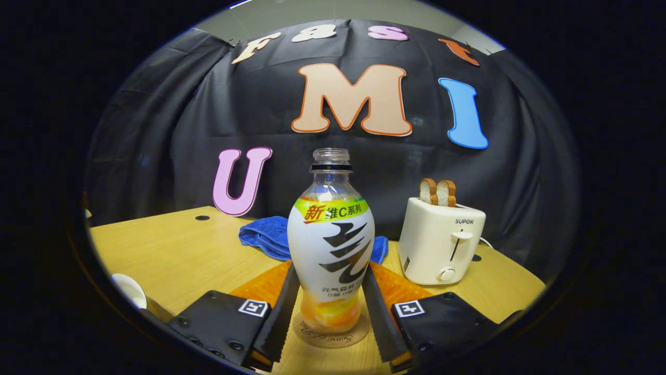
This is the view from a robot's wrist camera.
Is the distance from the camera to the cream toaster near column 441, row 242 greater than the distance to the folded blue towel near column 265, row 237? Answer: nope
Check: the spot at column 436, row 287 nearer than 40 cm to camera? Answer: yep
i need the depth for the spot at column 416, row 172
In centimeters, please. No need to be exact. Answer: 41 cm
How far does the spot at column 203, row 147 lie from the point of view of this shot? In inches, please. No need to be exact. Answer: 23 in
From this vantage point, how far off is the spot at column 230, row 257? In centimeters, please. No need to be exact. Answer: 27 cm
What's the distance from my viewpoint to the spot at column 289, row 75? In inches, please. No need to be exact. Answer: 18 in
